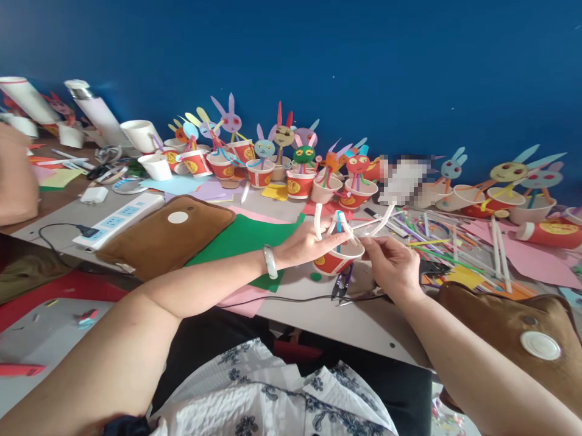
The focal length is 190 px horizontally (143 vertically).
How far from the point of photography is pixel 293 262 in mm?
282

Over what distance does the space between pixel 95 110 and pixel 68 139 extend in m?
0.194

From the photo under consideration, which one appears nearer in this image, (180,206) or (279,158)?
(180,206)

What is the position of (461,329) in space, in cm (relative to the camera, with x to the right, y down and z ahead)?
(20.5, 17.9, 25.6)

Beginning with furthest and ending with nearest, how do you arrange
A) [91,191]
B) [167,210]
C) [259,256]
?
[91,191], [167,210], [259,256]

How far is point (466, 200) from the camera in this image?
50.6 centimetres

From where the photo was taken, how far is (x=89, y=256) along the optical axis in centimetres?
33.5

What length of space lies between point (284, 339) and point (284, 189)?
75.2 cm

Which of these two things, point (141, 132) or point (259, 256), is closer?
point (259, 256)

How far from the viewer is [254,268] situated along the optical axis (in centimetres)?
27.8

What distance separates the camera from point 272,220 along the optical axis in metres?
0.457

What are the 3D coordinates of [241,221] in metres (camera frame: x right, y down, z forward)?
(-0.115, 0.012, 0.434)

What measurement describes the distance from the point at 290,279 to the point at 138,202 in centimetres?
41.1

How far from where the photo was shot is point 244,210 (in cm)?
46.9

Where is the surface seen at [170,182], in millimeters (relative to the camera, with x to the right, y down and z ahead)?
(-339, -133, 517)

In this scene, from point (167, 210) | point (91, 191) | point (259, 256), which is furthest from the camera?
point (91, 191)

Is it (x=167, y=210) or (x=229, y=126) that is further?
(x=229, y=126)

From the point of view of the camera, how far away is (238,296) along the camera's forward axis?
319mm

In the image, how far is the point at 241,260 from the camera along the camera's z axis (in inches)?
11.20

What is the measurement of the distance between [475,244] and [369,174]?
315 mm

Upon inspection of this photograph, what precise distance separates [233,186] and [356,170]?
322 millimetres

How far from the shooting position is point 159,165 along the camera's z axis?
481mm

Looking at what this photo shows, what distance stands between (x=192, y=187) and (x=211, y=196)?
0.082 meters
